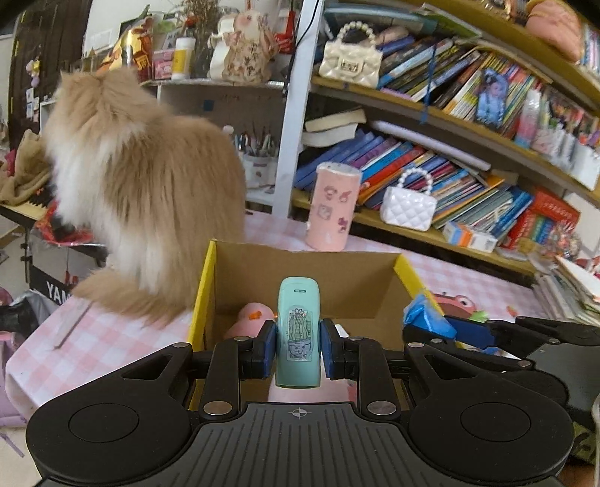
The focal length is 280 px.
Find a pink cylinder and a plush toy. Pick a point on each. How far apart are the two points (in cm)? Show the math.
Pink cylinder: at (332, 208), depth ≈ 51.4 cm
Plush toy: at (249, 317), depth ≈ 30.8 cm
Offset in the image plane ≈ 19.7 cm
Depth offset = 51.4 − 30.8 = 20.6 cm
Distance = √(offset in the image plane² + depth offset²) = √(19.7² + 20.6²) = 28.5 cm
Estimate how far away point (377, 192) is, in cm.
66.2
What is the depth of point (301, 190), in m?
0.708
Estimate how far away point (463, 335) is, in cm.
18.4
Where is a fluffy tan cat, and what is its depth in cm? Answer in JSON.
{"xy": [139, 180], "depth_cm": 29.2}
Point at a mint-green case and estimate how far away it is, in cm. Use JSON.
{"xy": [298, 330], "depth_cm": 14.5}
